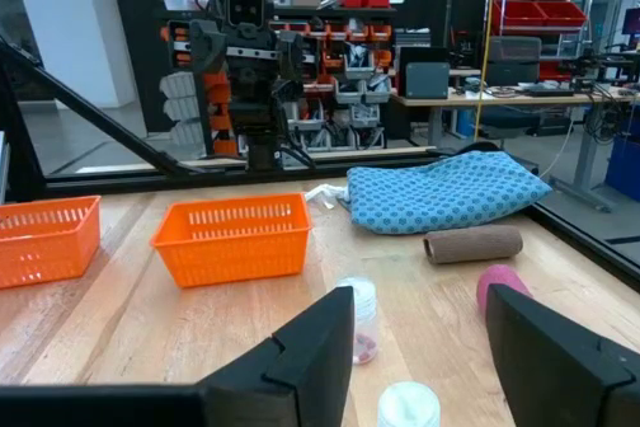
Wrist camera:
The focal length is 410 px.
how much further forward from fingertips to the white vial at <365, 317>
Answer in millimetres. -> 162 millimetres
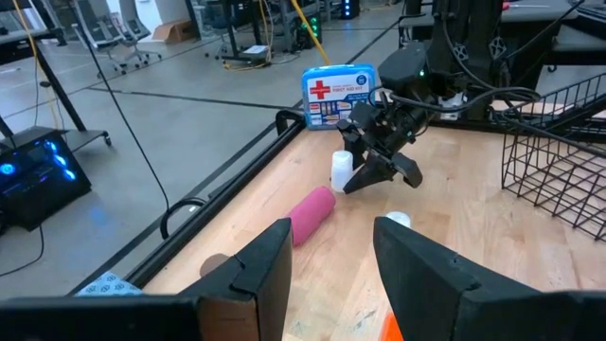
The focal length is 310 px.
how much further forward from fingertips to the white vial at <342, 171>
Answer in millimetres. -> 362 millimetres
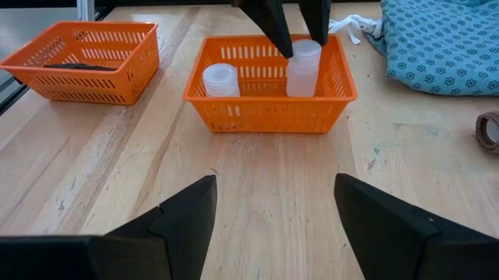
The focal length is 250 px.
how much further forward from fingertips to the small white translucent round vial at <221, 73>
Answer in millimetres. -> 145 millimetres
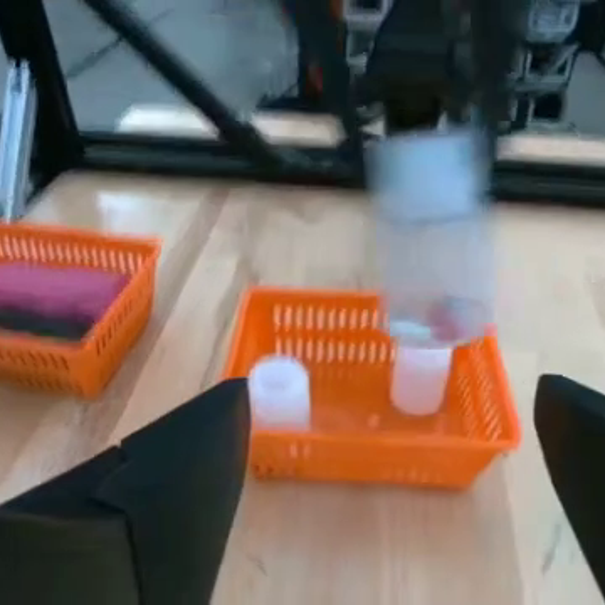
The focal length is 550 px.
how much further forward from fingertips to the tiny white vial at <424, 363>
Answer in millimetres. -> 181 millimetres
